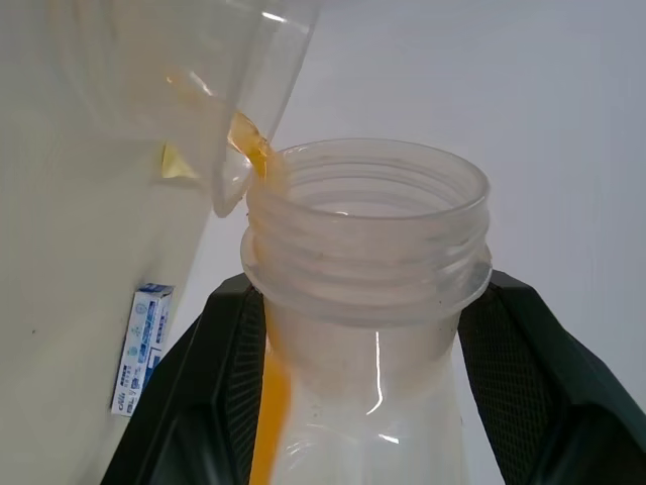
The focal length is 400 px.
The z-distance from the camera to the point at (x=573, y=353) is 6.4 cm.
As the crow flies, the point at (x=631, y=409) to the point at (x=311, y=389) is 6.0 cm.
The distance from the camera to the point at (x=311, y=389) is 9.3 cm.
